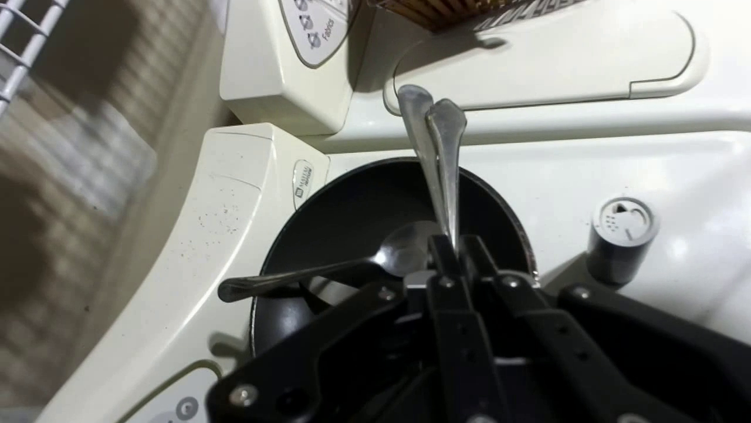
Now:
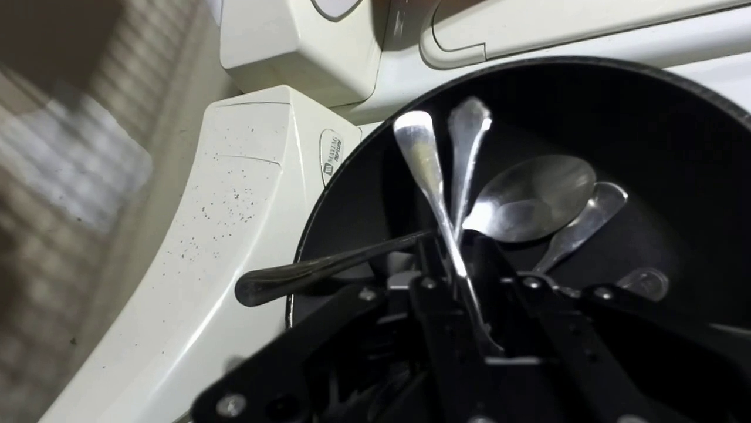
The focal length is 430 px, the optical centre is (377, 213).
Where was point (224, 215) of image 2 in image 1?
[215, 226]
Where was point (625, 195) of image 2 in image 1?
hidden
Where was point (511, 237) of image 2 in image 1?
[398, 273]
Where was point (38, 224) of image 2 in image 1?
[62, 211]
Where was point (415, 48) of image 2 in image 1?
[380, 93]
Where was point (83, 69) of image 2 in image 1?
[103, 79]
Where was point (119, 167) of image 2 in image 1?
[129, 163]
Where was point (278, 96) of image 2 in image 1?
[263, 131]
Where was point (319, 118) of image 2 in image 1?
[295, 150]
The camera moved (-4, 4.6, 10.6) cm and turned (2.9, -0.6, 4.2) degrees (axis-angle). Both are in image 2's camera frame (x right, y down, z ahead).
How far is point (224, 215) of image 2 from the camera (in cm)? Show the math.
Match in image 1: (215, 226)
Lens distortion: small
Without the rotation = (215, 226) rotated by (-2.9, 0.6, -4.2) degrees = (222, 259)
Shift in y = 259 - 215 = 44 px
Pixels from centre = 259 - 213 = 46 px
Depth = (focal length · move down - pixels from centre · move ahead) / shift = (430 · 4.6 - 46 · 10.6) / 44 = (1978 - 487.6) / 44 = 1490.4 / 44 = 33.9 cm
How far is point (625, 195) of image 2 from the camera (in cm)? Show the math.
Match in image 1: hidden, so can't triangulate
Estimated depth ≈ 18.8 cm
